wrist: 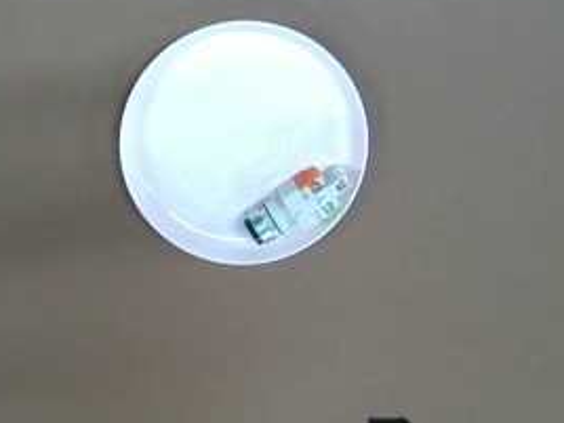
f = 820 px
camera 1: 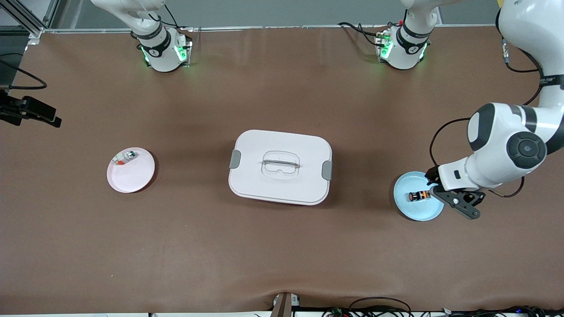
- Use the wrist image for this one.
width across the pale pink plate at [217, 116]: 18.8cm
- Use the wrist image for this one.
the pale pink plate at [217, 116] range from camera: 61.5cm
